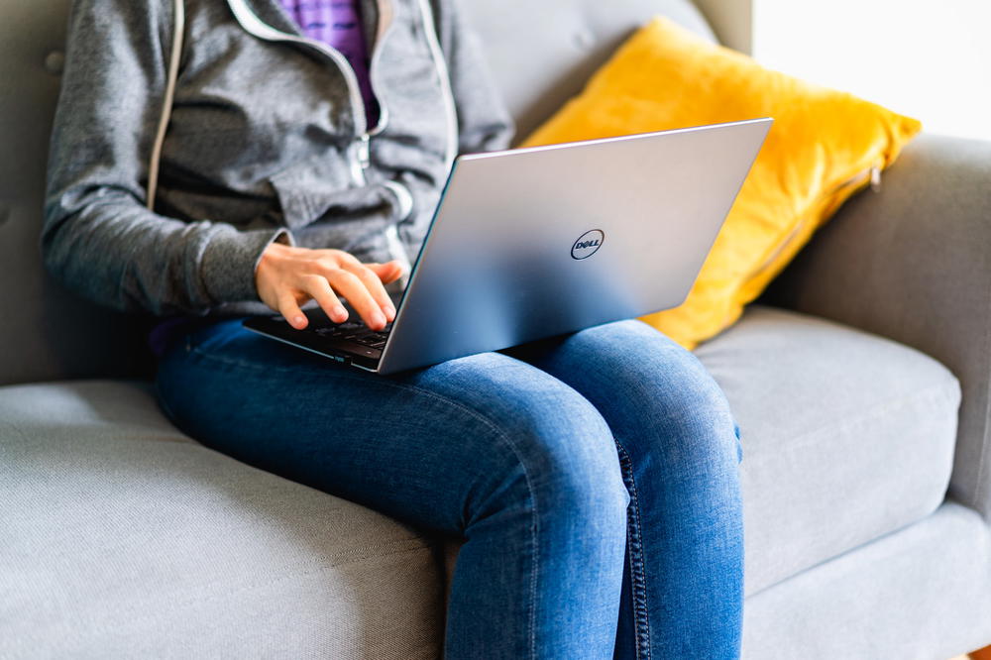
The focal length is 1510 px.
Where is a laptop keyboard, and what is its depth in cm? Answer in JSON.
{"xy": [356, 334], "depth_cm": 130.7}
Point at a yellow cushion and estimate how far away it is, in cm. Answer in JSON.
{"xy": [779, 174], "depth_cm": 169.2}
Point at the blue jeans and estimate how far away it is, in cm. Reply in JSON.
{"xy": [510, 479], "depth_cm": 116.7}
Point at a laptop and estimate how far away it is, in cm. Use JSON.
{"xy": [549, 244], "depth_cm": 119.5}
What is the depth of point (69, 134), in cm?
141.0
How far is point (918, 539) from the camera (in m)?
1.619
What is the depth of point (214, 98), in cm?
144.6
